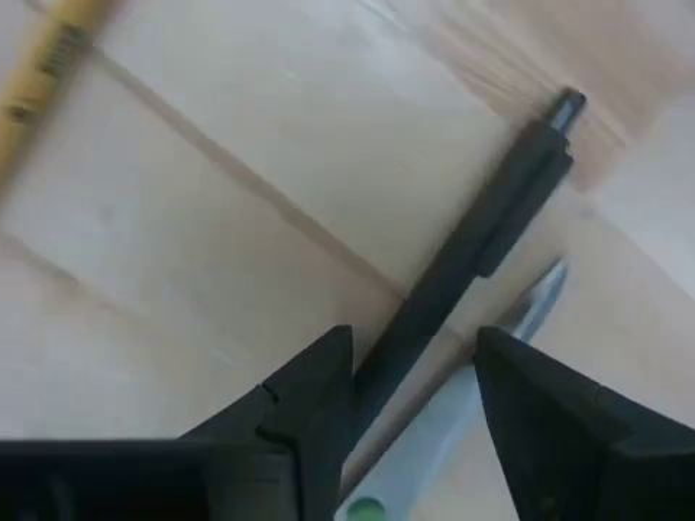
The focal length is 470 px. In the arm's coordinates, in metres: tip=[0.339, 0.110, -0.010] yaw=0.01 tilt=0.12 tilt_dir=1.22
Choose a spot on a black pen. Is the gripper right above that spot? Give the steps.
Black pen: pixel (488, 238)
Going straight down, the gripper lands at: (414, 338)
Offset right in the image: about 0.016 m
Offset up in the image: about 0.024 m
Image right, in the arm's axes = (cos(yaw), sin(yaw)) = (cos(0.01), sin(0.01)) = (1.000, 0.010)
Image up, in the arm's axes = (-sin(yaw), cos(yaw)) = (-0.010, 1.000)
Move = offset right * image right + offset up * image up = 0.016 * (1.000, 0.010) + 0.024 * (-0.010, 1.000) = (0.016, 0.024) m
Target = tip + move = (0.339, 0.110) + (0.016, 0.024) = (0.355, 0.134) m
Distance to move = sqrt(0.016^2 + 0.024^2) = 0.029 m
Lined up (within 0.02 m)? 0.029 >= 0.02, so no
